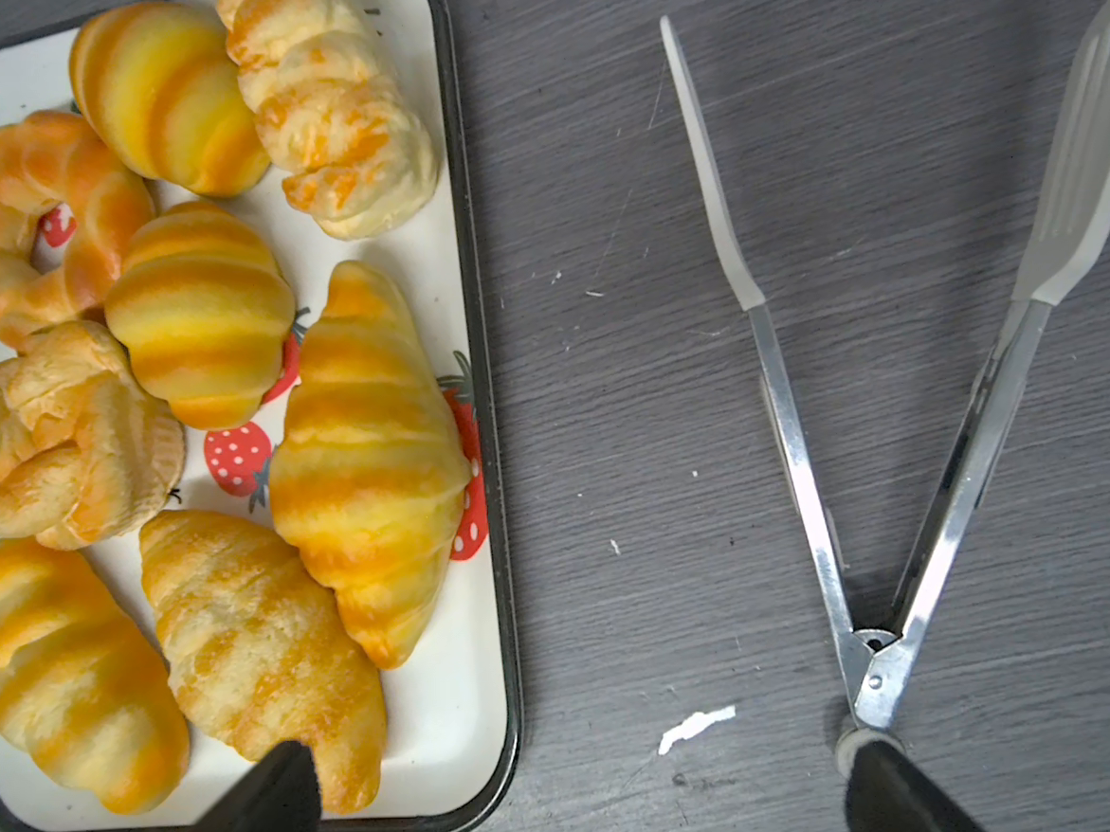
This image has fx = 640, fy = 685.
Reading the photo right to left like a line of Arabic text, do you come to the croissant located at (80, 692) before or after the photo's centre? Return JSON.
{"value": "after"}
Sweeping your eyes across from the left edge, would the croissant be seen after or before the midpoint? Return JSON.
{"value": "before"}
